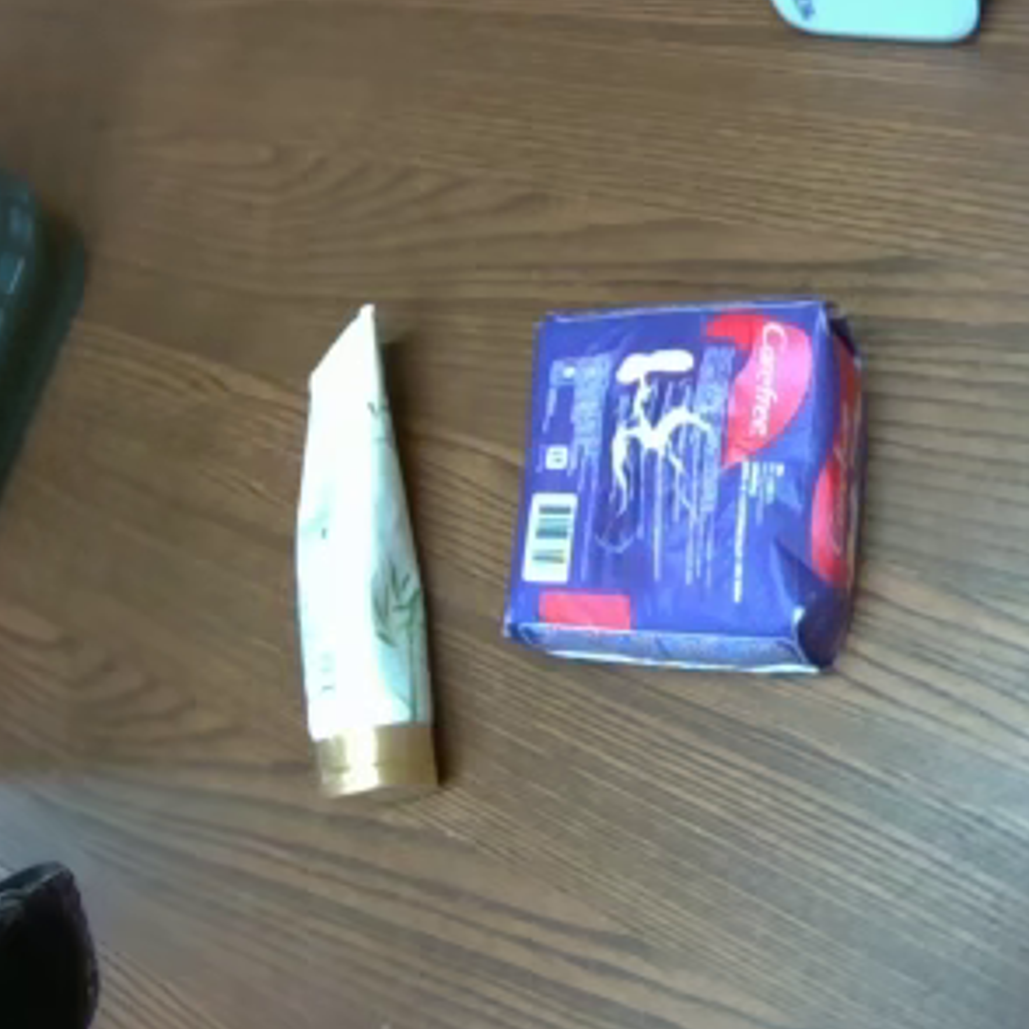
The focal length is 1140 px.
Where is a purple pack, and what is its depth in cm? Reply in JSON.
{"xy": [694, 418], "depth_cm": 40.0}
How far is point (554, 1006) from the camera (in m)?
0.439
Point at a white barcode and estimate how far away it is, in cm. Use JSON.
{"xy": [547, 558], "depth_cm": 42.1}
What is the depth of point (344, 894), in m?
0.492
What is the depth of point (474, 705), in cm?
48.6
